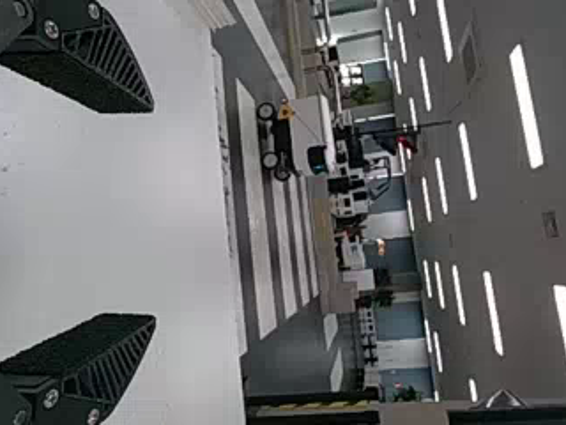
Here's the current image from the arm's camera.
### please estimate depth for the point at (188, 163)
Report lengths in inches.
about 20.4 inches

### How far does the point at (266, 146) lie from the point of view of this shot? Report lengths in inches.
about 162.3 inches

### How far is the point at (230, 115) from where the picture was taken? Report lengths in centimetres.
about 309.2 centimetres

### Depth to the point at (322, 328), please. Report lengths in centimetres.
about 634.3 centimetres

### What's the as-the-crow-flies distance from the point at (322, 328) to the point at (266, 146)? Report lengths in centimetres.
about 354.1 centimetres

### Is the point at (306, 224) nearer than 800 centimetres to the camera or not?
yep

